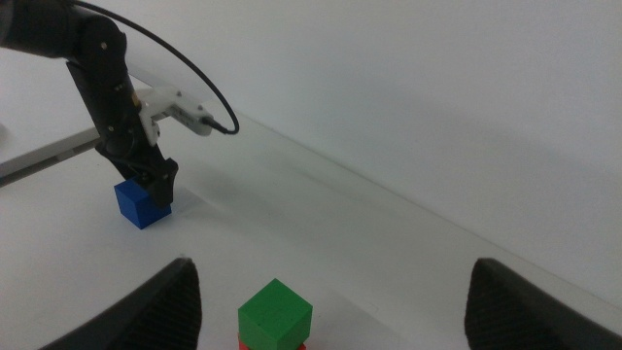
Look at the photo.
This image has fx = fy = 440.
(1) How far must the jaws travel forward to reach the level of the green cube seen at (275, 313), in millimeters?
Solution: Approximately 233 mm.
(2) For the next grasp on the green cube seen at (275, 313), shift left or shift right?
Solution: Left.
